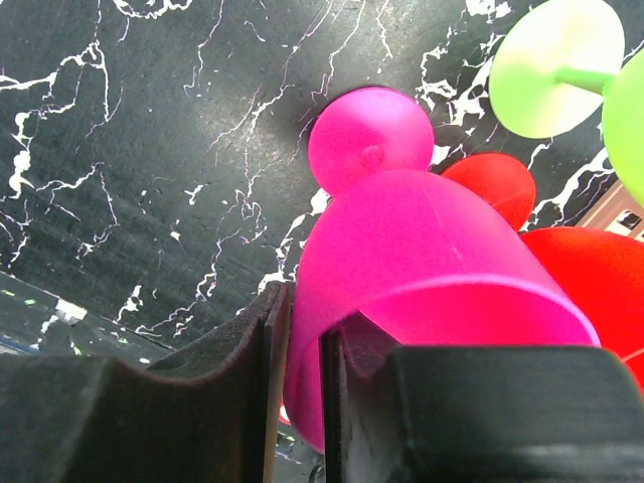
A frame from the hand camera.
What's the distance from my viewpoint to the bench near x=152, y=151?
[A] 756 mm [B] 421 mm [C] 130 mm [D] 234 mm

D

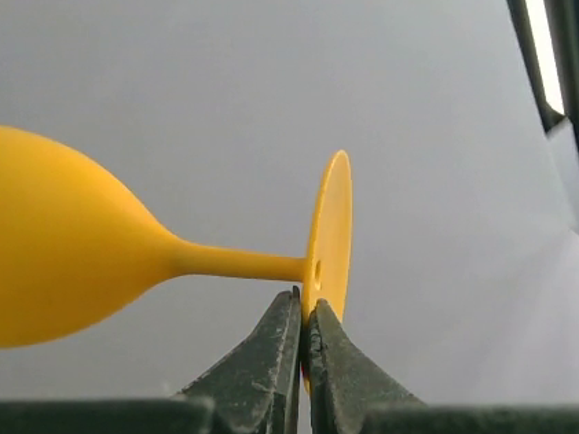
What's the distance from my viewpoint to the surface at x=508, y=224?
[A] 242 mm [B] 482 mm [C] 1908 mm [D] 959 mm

D

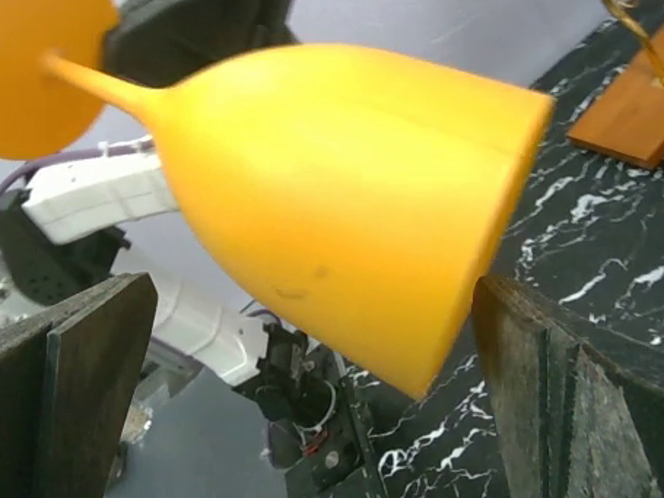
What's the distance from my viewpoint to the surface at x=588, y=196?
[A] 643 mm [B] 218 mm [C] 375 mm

A

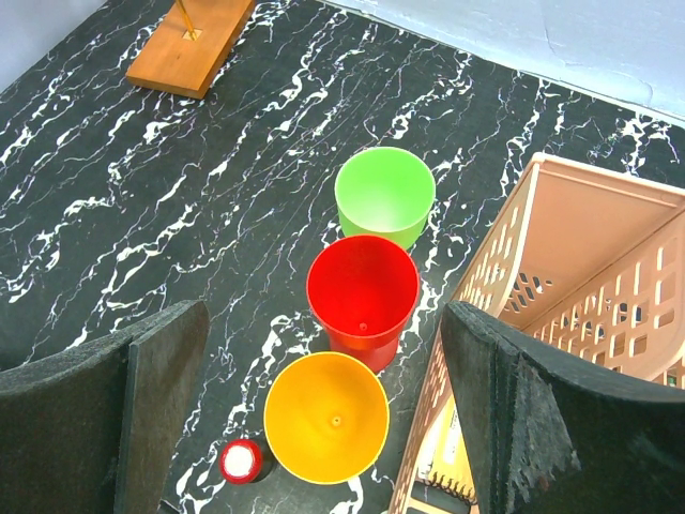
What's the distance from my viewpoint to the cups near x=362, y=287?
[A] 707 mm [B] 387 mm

B

